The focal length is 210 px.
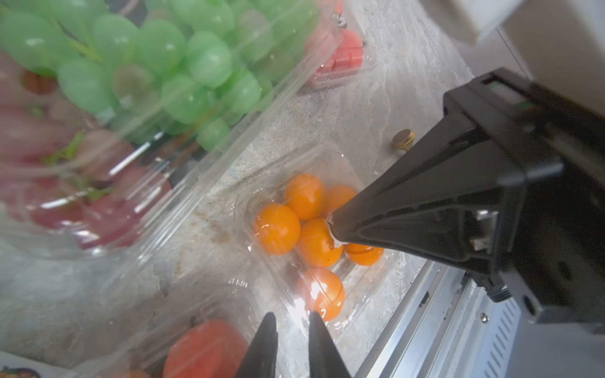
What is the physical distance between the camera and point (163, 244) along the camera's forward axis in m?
0.126

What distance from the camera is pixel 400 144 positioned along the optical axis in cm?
23.2

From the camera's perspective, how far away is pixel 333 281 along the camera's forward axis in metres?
0.149

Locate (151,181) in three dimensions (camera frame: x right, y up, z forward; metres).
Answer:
(-0.056, 0.006, 0.084)

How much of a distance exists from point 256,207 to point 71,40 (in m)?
0.112

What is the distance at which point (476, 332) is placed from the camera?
0.699 ft

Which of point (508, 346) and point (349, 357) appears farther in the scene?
point (508, 346)

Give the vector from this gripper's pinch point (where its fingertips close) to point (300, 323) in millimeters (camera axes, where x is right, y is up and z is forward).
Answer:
(5, -30, 51)

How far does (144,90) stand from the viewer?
0.083 metres

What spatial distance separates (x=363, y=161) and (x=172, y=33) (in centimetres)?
17.6

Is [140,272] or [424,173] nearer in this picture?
[424,173]

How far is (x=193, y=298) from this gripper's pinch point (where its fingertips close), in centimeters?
6.7

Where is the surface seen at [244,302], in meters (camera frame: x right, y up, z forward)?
(-0.031, -0.062, 0.135)

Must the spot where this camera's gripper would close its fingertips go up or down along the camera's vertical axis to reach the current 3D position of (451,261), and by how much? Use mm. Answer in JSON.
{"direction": "up", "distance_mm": 20}

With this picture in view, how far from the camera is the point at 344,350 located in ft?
0.507

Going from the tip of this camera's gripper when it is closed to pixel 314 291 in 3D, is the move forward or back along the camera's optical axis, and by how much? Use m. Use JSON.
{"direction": "forward", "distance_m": 0.050}

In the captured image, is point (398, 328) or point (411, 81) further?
point (411, 81)

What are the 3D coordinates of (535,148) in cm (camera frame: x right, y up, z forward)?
(8.2, 1.6, 7.1)

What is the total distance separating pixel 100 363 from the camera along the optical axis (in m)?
0.102

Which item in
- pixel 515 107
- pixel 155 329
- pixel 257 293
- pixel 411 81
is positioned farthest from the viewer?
pixel 411 81

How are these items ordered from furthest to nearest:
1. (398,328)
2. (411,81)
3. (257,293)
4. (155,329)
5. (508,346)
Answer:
(411,81), (508,346), (398,328), (257,293), (155,329)

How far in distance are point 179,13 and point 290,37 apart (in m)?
0.050

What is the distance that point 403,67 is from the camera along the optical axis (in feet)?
1.005

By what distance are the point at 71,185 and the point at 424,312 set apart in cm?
25.6

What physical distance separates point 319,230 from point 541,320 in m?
0.106

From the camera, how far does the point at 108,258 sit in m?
0.114

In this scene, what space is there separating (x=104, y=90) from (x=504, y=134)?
153 mm
